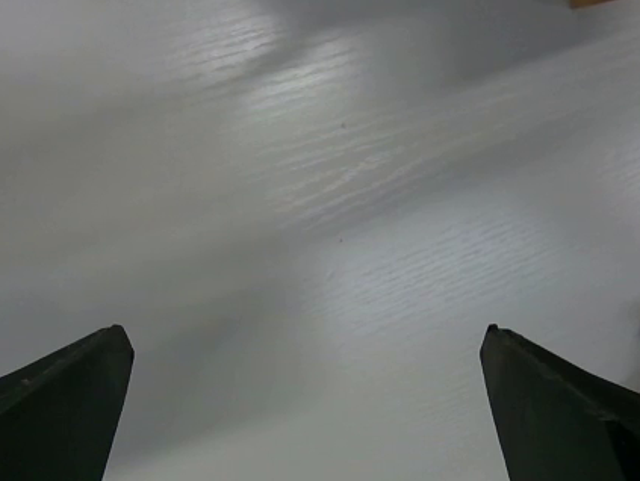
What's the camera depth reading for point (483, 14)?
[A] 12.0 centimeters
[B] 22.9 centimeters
B
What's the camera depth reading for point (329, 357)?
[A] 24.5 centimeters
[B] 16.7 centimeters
A
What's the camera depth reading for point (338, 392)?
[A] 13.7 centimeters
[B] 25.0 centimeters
B
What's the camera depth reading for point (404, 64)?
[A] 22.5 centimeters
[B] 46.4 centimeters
A
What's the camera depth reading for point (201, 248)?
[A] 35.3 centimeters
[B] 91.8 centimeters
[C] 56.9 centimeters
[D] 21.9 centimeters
D
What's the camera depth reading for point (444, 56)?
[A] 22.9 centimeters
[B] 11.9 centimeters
A
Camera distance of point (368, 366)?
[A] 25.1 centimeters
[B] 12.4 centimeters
A
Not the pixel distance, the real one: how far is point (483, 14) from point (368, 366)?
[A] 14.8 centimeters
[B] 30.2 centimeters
A
